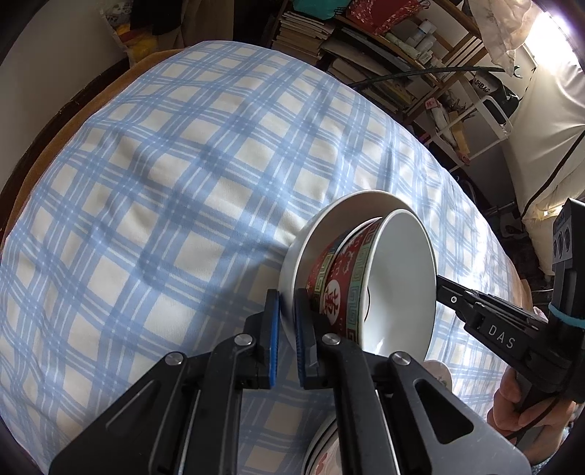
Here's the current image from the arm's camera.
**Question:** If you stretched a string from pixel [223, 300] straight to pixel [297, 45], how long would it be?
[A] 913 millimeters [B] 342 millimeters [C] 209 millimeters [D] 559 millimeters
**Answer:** [A] 913 millimeters

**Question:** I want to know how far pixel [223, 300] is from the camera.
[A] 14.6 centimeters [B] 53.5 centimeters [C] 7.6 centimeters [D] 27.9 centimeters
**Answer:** [A] 14.6 centimeters

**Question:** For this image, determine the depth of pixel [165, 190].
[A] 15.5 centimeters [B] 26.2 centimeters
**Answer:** [A] 15.5 centimeters

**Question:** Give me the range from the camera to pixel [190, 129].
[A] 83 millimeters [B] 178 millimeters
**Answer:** [B] 178 millimeters

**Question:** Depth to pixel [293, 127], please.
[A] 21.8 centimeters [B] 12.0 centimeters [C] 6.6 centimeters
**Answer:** [A] 21.8 centimeters

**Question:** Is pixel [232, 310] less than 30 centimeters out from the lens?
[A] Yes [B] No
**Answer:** [A] Yes

